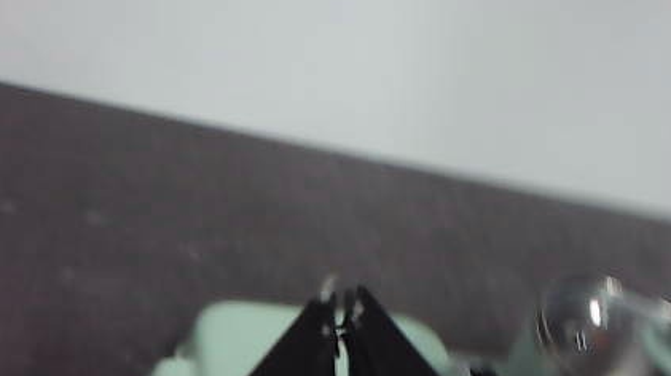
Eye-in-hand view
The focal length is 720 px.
What left-right and up-down translation of the end effector aligns it with the lid, leaving depth alone?
7.0 inches to the right, 8.0 inches down

Is the lid still farther away than 20 inches along the line the tool tip is pointing?
nope

